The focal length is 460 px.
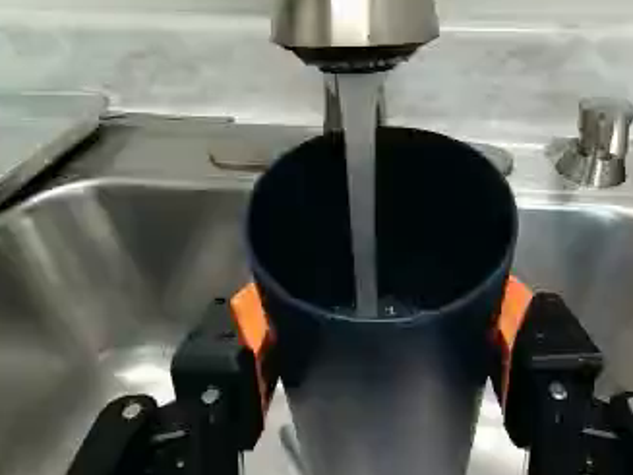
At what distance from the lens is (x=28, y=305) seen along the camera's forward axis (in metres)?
0.42

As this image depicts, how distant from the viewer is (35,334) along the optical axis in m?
0.43

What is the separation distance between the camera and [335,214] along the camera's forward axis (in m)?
0.15

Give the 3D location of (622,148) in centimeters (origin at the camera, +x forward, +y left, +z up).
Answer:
(31.6, -22.8, 6.6)

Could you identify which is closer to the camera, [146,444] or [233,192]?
[146,444]

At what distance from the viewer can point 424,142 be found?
0.14 meters

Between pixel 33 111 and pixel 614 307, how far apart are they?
0.57 meters

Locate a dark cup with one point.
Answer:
[391,437]

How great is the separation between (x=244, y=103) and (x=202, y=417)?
39.5cm

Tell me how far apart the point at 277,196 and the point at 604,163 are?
0.30 meters

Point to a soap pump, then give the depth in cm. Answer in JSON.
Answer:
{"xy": [595, 142], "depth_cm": 32.2}

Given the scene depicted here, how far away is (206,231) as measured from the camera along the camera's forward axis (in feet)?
1.37

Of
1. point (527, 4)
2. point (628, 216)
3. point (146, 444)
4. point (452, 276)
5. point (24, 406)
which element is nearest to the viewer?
point (146, 444)

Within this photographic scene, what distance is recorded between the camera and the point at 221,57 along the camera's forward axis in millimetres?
453

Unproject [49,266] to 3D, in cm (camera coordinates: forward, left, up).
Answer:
(42.7, 22.1, -2.2)

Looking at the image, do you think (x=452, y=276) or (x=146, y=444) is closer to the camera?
(x=146, y=444)

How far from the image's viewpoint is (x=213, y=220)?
16.09 inches

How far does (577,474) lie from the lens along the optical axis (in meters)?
0.10
